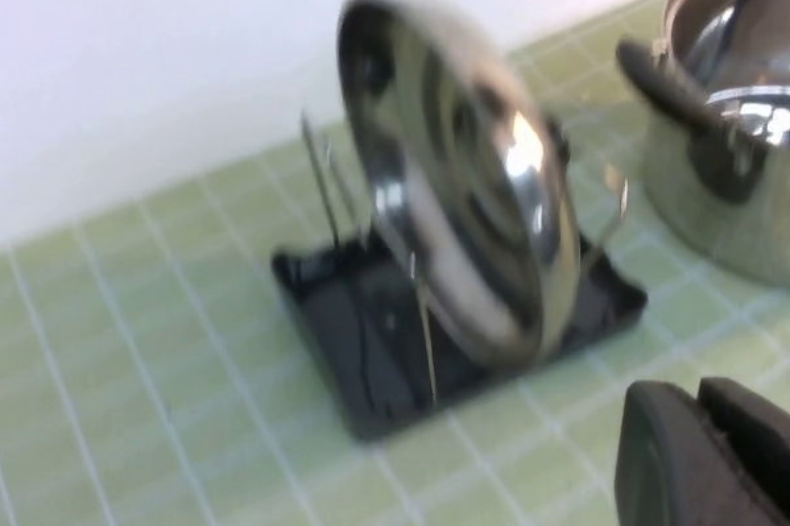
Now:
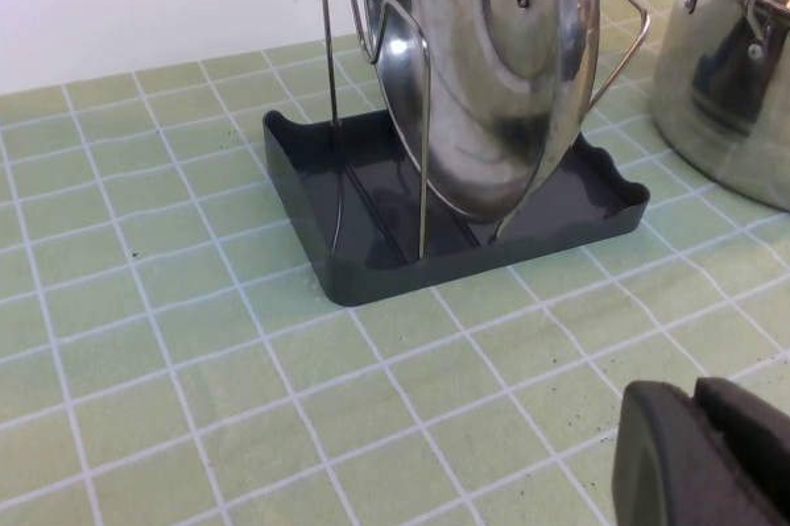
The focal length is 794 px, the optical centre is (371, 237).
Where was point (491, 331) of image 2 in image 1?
[507, 459]
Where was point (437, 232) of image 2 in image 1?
[447, 352]
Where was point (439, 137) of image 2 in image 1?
[440, 260]
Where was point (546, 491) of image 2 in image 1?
out of view
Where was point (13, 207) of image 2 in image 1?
[51, 373]
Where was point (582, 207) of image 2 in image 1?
[583, 303]
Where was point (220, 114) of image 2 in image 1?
[230, 237]
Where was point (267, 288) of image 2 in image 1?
[294, 435]
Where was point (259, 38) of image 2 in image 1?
[256, 145]
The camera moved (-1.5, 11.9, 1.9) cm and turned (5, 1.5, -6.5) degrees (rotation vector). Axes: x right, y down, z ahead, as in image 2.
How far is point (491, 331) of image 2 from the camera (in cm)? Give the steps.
In image 1: (507, 459)
Lens distortion: small
Without the rotation = (507, 459) rotated by (-5, -1.5, 6.5) degrees = (459, 548)
Shift in y = 548 - 331 = 217 px
Pixels from centre = 548 - 237 = 311 px
Depth = (focal length * move down - pixels from centre * move ahead) / shift = (794 * 11.9 - 311 * 1.9) / 217 = (9448.6 - 590.9) / 217 = 8857.7 / 217 = 40.8 cm
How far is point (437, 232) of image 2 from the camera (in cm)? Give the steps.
In image 1: (447, 352)
Lens distortion: small
Without the rotation = (447, 352) rotated by (-5, -1.5, 6.5) degrees = (410, 430)
Shift in y = 430 - 232 = 198 px
Pixels from centre = 430 - 237 = 193 px
Depth = (focal length * move down - pixels from centre * move ahead) / shift = (794 * 11.9 - 193 * 1.9) / 198 = (9448.6 - 366.7) / 198 = 9081.9 / 198 = 45.9 cm
